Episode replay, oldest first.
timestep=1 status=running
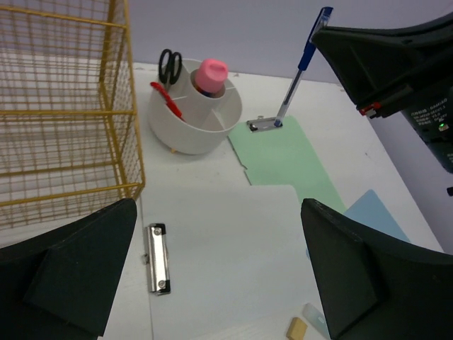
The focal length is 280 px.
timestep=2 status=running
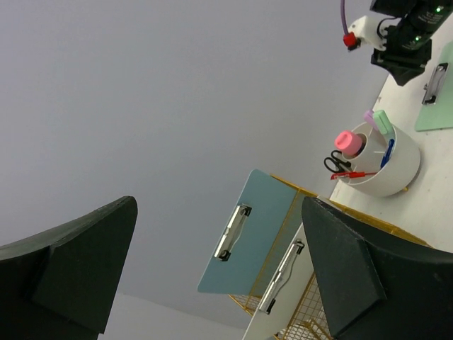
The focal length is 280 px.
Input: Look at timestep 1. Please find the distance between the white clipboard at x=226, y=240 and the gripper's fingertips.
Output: 31.6 centimetres.
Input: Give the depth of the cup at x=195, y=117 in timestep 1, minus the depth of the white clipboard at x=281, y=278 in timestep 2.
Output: 9.8 centimetres.
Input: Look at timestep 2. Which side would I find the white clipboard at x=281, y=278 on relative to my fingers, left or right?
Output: Right.
